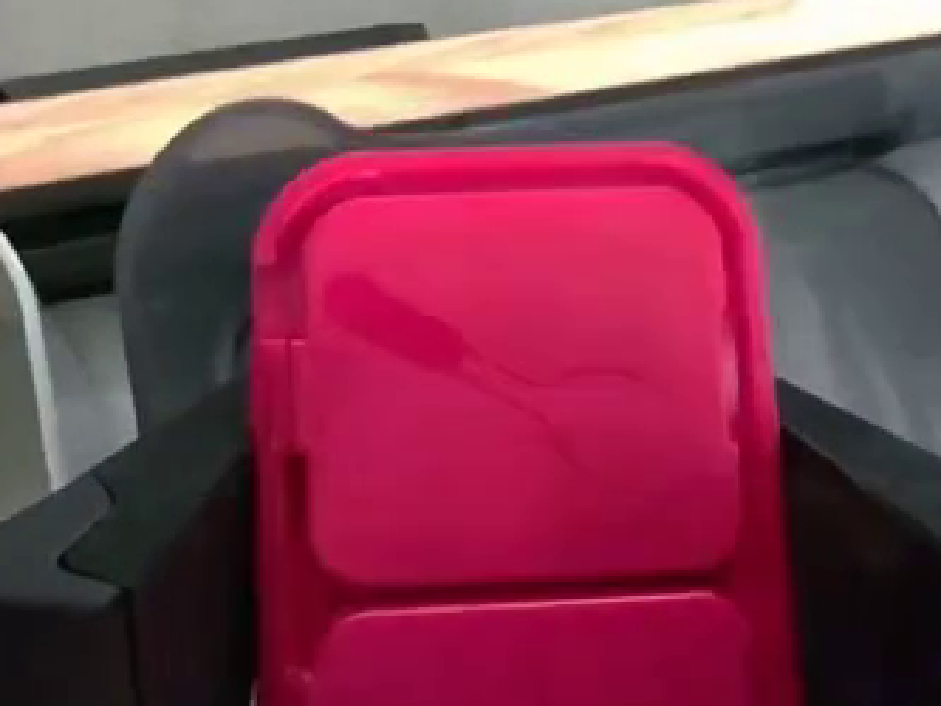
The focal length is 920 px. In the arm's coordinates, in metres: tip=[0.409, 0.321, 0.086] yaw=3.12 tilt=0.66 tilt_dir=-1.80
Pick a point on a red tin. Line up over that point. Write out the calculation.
Red tin: at (504, 408)
Spot straight below the gripper: (508, 404)
Error right in the picture ≈ -0.007 m
Error up in the picture ≈ -0.004 m
Picture right, in the arm's axes = (cos(yaw), sin(yaw)) = (cos(3.12), sin(3.12)) = (-1.000, 0.022)
Picture up, in the arm's axes = (-sin(yaw), cos(yaw)) = (-0.022, -1.000)
Move = error right · picture right + error up · picture up = -0.007 · (-1.000, 0.022) + (-0.004) · (-0.022, -1.000) = (0.007, 0.004) m
Goal = tip + move = (0.409, 0.321) + (0.007, 0.004) = (0.416, 0.325) m
Length of the move = √(0.007² + 0.004²) = 0.008 m
Lined up already (within 0.02 m)? 0.008 < 0.02, so yes
